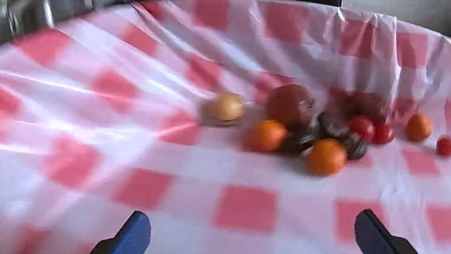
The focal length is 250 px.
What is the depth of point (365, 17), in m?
0.272
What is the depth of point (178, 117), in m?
0.314
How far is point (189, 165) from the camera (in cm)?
26.8
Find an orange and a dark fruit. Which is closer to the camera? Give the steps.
Orange: at (327, 157), depth ≈ 24.3 cm
Dark fruit: at (289, 106), depth ≈ 27.7 cm
Comparison: 24.3 < 27.7
Closer to the camera: orange
